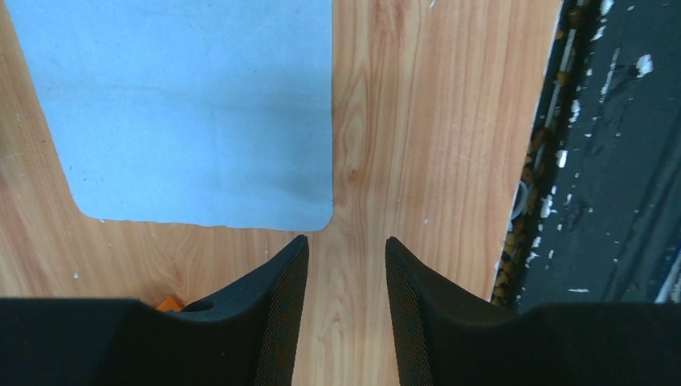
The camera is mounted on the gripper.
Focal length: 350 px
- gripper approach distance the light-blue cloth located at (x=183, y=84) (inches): 2.0
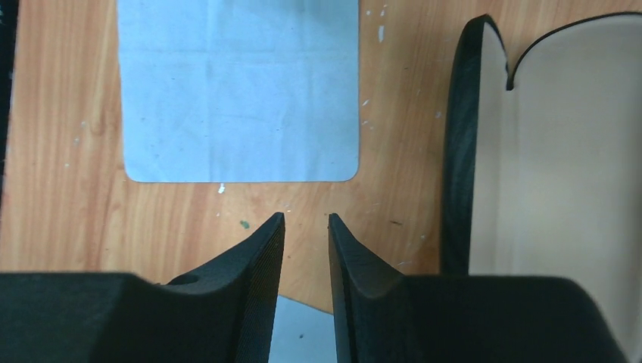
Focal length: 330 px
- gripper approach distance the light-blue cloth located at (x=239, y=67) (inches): 3.4
